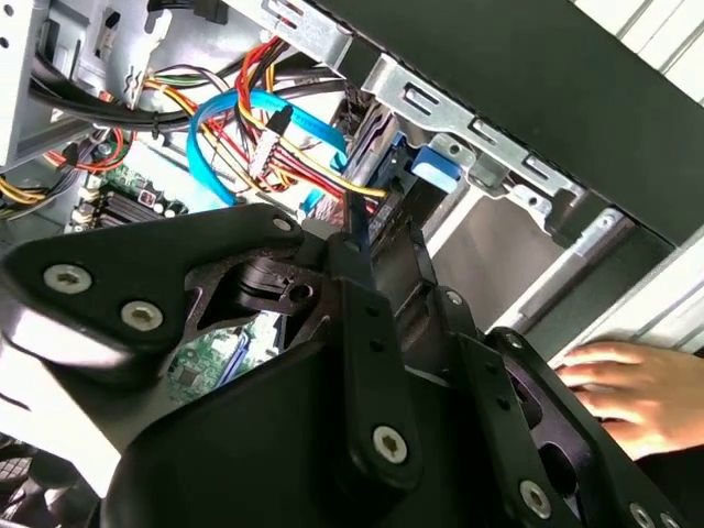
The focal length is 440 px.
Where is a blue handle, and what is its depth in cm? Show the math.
Pixel: (432, 166)
Edges: (416, 157), (457, 181)
Size in pixels = sqrt((457 - 416)^2 + (181 - 157)^2) = 48 px
True size: about 1.7 cm
Distance = focal length * true size / size in pixels = 440 * 1.7 / 48 = 15.6 cm
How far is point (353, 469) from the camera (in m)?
0.060
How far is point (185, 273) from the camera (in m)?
0.079
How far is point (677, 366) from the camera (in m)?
0.374
